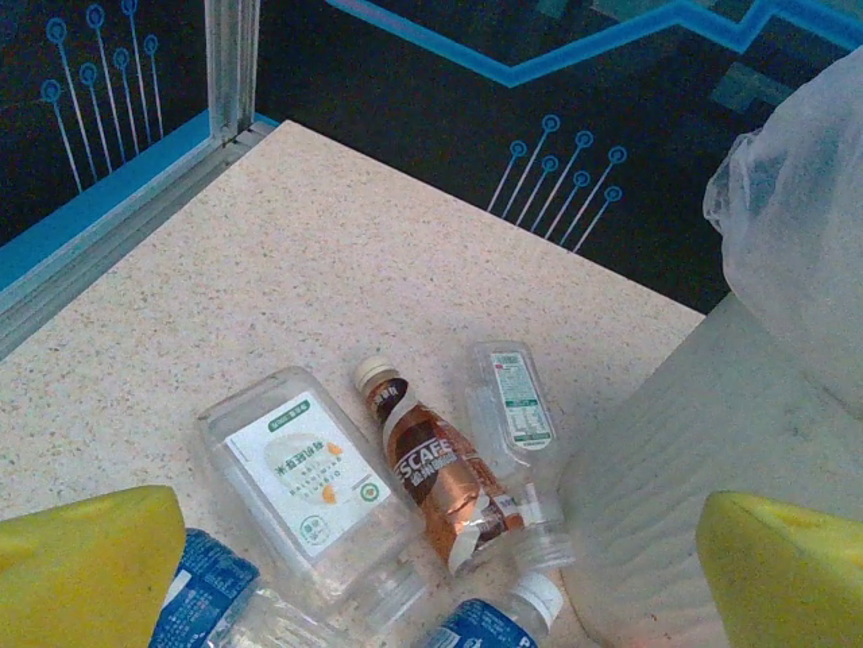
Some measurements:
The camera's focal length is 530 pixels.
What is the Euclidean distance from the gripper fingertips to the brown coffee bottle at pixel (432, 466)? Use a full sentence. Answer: The gap from the gripper tips to the brown coffee bottle at pixel (432, 466) is around 24.7 cm.
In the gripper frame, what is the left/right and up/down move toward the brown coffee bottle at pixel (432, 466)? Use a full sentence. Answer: To line the gripper up with the brown coffee bottle at pixel (432, 466) in its own frame, it should move 0.4 cm to the left and 16.0 cm down.
